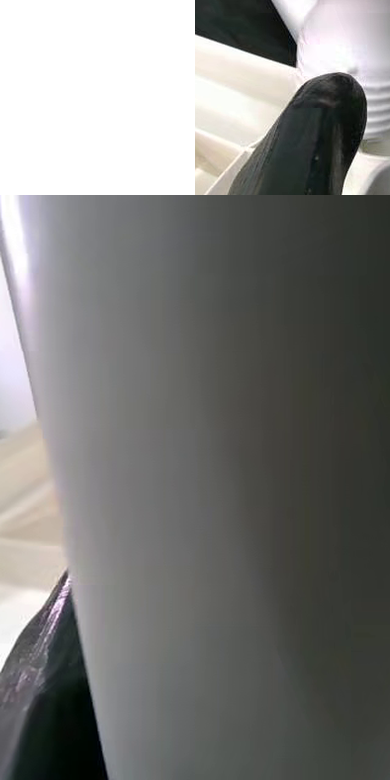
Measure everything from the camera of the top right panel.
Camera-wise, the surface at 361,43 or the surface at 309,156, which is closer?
The surface at 309,156.
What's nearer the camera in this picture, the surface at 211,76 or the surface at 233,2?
The surface at 211,76.
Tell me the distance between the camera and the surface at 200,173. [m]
About 0.188 m.
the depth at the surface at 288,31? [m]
About 0.259 m.
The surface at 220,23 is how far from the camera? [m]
About 0.276 m.
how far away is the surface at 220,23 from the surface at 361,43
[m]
About 0.167 m.
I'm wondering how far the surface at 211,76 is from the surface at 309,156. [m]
About 0.177 m.
